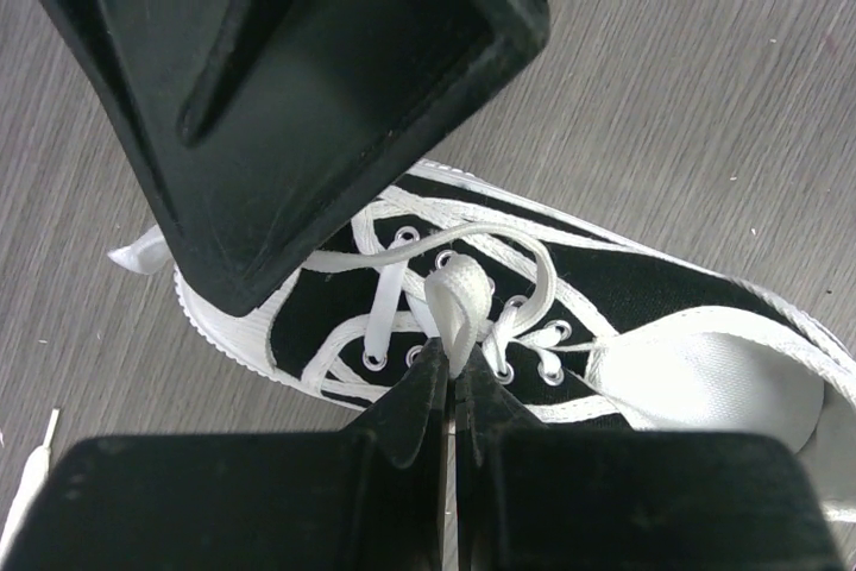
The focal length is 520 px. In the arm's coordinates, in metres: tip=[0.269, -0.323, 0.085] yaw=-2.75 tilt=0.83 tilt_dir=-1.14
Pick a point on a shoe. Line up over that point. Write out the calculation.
Shoe: at (628, 339)
Where the gripper would land: (457, 323)
Offset right in the image ≈ 0.051 m
Offset up in the image ≈ 0.004 m
Image right, in the arm's axes = (cos(yaw), sin(yaw)) = (cos(-2.75), sin(-2.75)) = (-0.924, -0.382)
Image up, in the arm's axes = (-sin(yaw), cos(yaw)) = (0.382, -0.924)
Move = offset right · image right + offset up · image up = 0.051 · (-0.924, -0.382) + 0.004 · (0.382, -0.924) = (-0.046, -0.023) m
Goal = tip + move = (0.269, -0.323) + (-0.046, -0.023) = (0.223, -0.346) m
Distance to move = √((-0.046)² + (-0.023)²) = 0.051 m
Already lined up (within 0.02 m)? 0.051 ≥ 0.02, so no
